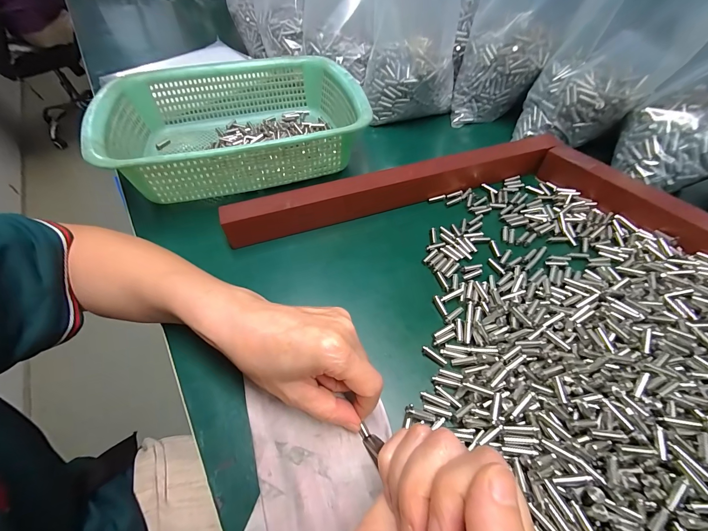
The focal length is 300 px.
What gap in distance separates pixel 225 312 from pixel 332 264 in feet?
0.430

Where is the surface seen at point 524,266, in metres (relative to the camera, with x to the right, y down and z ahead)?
(0.164, 0.001, 0.291)

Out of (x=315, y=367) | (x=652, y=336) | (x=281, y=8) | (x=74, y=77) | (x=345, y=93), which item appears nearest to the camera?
(x=315, y=367)

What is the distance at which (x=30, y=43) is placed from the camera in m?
1.558

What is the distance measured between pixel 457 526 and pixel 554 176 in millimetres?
386

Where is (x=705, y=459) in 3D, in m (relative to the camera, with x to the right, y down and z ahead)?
(0.205, 0.113, 0.177)

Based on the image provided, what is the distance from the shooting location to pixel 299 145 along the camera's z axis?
32.9cm

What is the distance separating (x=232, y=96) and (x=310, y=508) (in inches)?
19.67

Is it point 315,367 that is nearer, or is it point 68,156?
point 315,367

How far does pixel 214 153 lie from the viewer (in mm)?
294

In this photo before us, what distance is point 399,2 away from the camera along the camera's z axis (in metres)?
0.415

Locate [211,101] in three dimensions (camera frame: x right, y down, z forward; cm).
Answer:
(-20.8, -24.0, 44.3)

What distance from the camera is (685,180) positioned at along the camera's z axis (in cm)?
31.8

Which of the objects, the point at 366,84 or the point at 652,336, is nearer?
the point at 652,336

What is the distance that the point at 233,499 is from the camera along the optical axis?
0.189 metres

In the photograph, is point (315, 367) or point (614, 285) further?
point (614, 285)

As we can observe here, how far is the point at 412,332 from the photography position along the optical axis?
257 millimetres

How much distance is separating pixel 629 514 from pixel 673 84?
0.398 m

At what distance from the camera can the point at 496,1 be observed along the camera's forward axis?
39.3 cm

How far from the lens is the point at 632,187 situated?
0.316m

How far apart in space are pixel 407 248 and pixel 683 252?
0.252 metres

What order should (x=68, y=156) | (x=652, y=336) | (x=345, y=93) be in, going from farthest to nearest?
(x=68, y=156)
(x=345, y=93)
(x=652, y=336)

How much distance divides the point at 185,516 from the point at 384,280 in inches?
12.50
